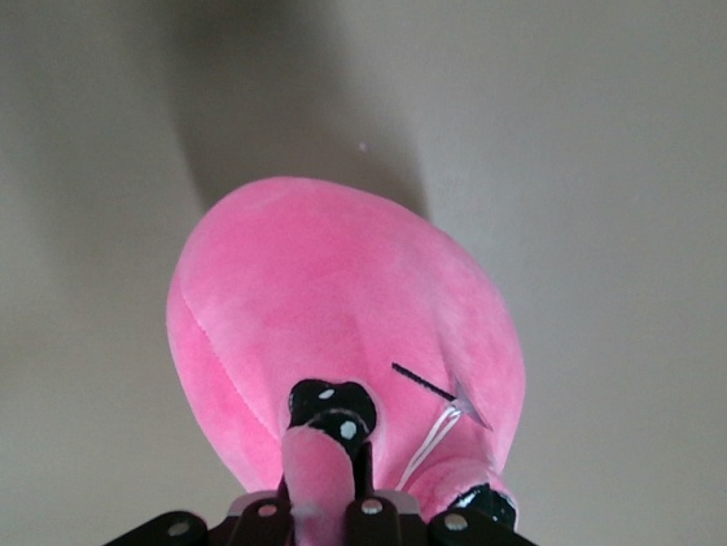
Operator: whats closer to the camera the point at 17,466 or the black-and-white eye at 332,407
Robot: That would be the black-and-white eye at 332,407.
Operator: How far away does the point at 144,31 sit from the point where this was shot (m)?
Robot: 0.37 m or so.
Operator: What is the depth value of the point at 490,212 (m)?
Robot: It's roughly 0.41 m from the lens.
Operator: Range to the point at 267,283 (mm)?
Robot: It's 192 mm away.
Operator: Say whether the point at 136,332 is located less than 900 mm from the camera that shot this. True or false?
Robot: true
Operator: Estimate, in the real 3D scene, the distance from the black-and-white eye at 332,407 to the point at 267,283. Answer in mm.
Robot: Best guess: 64 mm.
